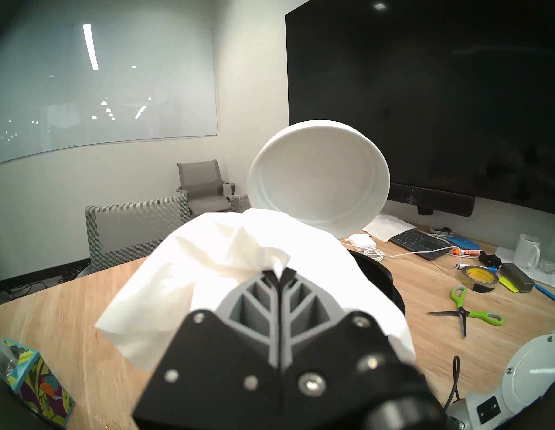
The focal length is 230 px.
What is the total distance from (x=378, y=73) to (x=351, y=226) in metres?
0.86

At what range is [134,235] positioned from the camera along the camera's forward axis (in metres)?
0.94

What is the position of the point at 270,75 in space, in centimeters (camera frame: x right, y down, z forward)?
(-5.0, -102.9, 158.3)

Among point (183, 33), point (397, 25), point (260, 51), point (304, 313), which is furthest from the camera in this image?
point (183, 33)

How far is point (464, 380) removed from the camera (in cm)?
30.7

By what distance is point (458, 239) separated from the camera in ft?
2.62

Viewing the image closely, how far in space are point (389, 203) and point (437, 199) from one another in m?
0.30

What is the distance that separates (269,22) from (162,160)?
1601 mm

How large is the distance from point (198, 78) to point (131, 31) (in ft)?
2.65

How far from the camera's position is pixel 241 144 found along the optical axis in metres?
2.15

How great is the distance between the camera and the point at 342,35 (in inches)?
36.86

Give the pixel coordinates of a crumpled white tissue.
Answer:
[243, 256]

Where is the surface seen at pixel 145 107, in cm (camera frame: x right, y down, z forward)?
(-128.4, -104.4, 203.4)

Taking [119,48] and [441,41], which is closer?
[441,41]

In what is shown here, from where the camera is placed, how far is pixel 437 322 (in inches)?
17.91

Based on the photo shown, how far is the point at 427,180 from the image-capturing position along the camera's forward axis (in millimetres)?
815

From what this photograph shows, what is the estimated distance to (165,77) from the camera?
2.06m
